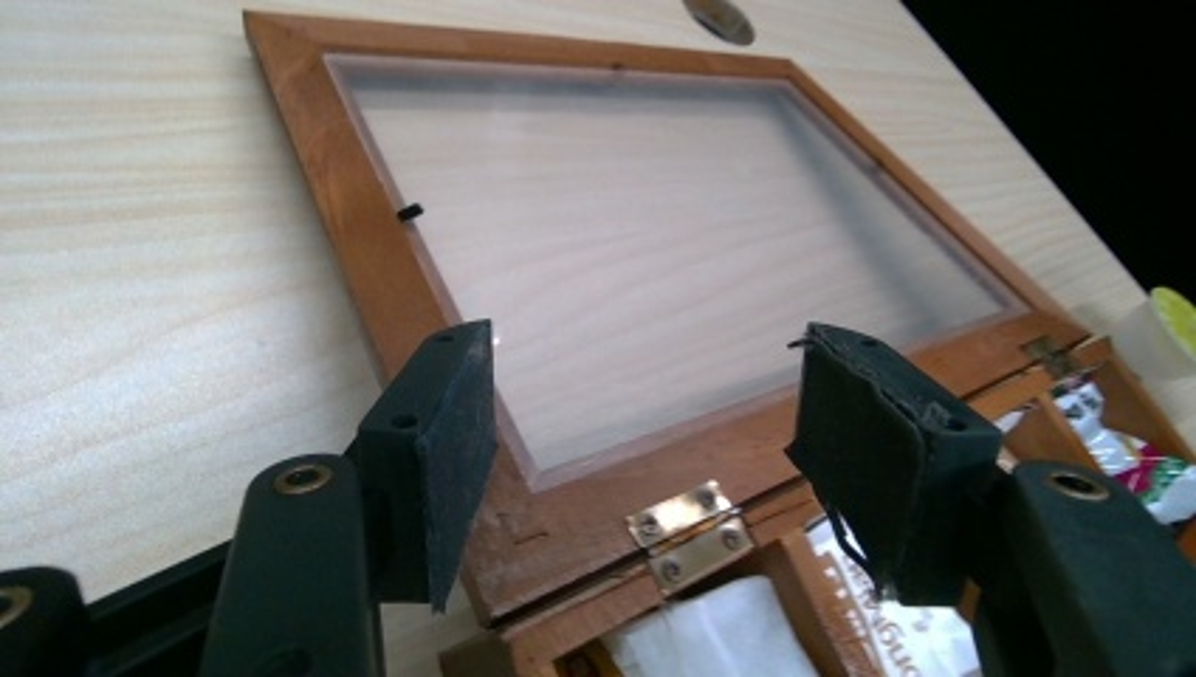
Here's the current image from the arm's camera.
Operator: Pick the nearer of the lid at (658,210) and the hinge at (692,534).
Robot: the hinge
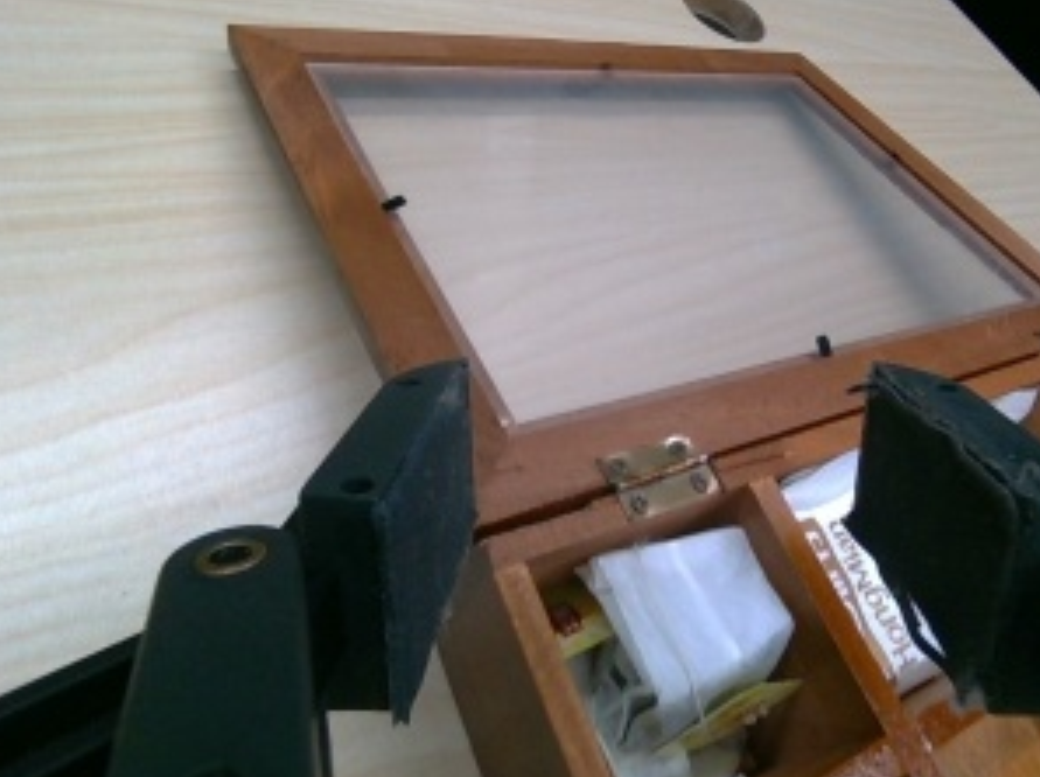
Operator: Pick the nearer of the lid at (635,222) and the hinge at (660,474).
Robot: the hinge
